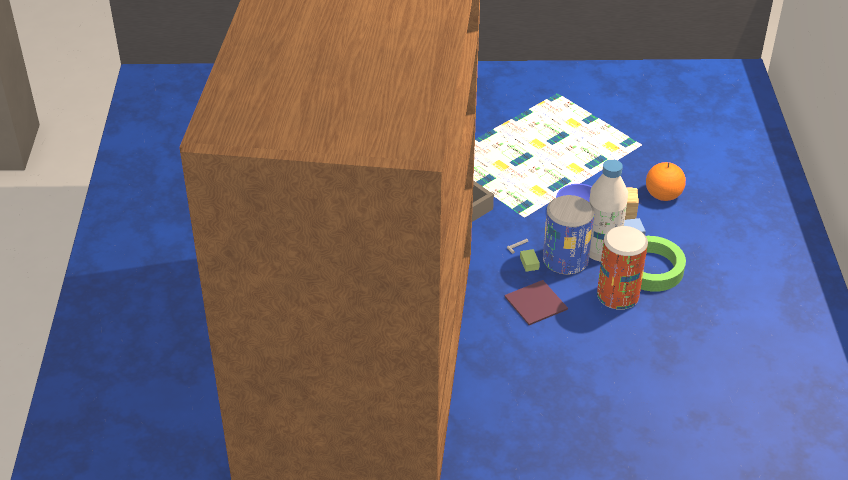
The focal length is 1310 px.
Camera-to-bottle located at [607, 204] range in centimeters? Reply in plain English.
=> Along the camera's viewing axis, the bottle located at [607, 204] is 203 cm out.
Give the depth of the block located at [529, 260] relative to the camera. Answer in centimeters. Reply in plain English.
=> Along the camera's viewing axis, the block located at [529, 260] is 209 cm out.
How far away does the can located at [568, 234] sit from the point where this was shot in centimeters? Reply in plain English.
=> The can located at [568, 234] lies at roughly 202 cm from the camera.
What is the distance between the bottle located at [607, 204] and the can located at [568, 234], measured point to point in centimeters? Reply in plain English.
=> The direct distance between the bottle located at [607, 204] and the can located at [568, 234] works out to 8 cm.
